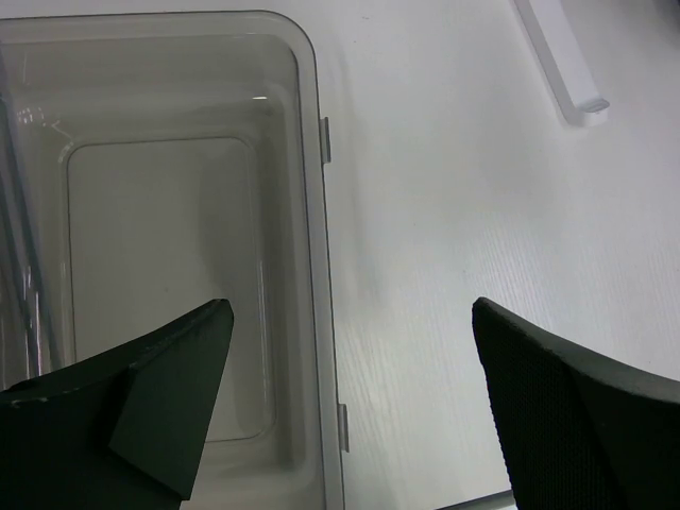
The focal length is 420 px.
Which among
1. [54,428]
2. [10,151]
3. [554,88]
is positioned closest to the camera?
[54,428]

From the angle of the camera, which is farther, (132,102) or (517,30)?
(517,30)

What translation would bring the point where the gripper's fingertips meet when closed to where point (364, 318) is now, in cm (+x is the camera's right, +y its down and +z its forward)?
(1.8, 4.1, 24.9)

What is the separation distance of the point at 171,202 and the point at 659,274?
486 millimetres

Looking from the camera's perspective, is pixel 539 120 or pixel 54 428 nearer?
pixel 54 428

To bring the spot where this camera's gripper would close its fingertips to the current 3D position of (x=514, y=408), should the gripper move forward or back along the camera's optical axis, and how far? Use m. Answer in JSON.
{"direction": "back", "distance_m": 0.038}

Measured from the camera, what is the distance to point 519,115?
1.350 feet

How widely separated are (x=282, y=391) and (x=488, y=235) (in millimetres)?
249

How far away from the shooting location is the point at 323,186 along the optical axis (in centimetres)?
31.2

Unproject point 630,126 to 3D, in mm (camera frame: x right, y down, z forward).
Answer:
(289, -131, 416)

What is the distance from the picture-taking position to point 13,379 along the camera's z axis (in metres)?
0.351

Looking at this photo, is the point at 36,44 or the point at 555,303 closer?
the point at 36,44

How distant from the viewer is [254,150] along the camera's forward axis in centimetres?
40.0

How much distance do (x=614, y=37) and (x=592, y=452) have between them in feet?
1.601

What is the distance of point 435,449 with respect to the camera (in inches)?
15.57

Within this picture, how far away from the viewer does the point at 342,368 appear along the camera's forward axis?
39.5 cm

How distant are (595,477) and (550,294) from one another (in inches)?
14.44

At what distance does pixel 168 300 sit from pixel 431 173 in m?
0.280

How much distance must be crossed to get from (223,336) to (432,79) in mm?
358

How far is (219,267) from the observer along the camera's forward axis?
39.4 cm

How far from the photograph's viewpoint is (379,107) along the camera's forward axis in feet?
1.331

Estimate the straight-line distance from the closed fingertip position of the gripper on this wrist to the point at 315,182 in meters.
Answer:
0.181

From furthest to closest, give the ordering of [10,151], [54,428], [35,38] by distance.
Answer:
[10,151] → [35,38] → [54,428]

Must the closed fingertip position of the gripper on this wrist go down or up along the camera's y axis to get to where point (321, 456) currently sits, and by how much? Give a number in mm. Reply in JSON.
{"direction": "down", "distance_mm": 135}

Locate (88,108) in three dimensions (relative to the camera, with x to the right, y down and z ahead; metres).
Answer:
(-0.238, -0.136, 0.380)

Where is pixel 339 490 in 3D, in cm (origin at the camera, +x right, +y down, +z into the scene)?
(-0.5, 17.7, 31.0)

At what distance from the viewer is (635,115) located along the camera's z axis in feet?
1.368
